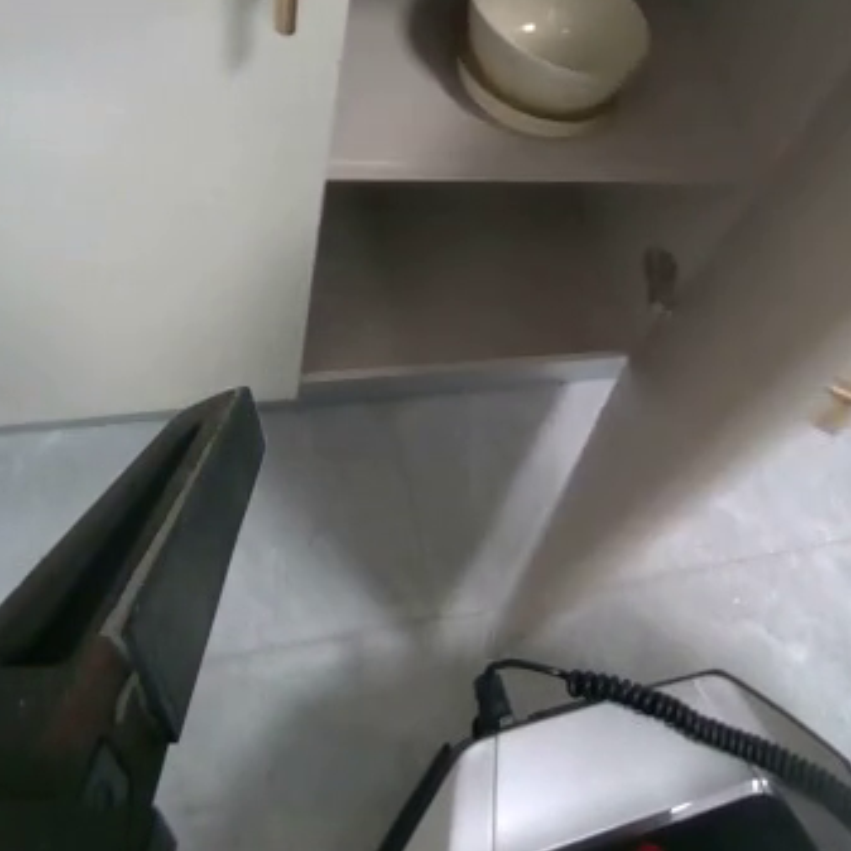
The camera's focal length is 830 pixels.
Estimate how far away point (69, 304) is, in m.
0.63
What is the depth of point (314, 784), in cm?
79.9
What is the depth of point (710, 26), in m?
0.75
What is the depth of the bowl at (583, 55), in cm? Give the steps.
True size ≈ 14.0 cm
Opposite edges: (468, 55), (647, 55)
Apparent size = 647 - 468 = 179 px
Distance from the camera = focal length × true size / apparent size = 830 × 14.0 / 179 = 64.9 cm
